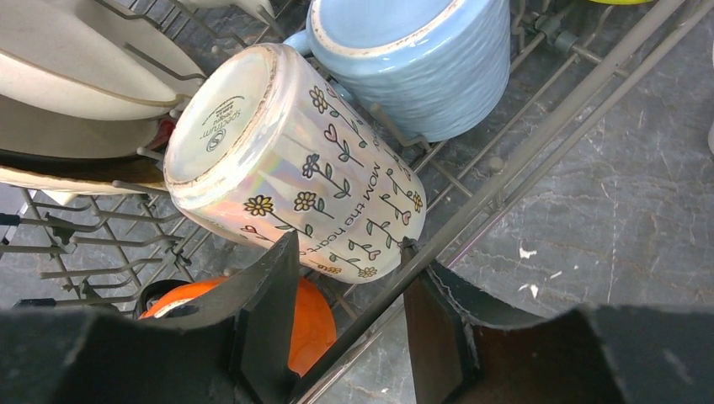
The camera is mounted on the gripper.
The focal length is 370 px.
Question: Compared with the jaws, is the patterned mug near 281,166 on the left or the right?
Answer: left

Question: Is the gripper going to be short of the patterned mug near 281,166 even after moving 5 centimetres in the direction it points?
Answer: no

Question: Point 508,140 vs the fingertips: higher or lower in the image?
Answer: higher

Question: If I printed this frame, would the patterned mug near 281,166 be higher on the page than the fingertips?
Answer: yes

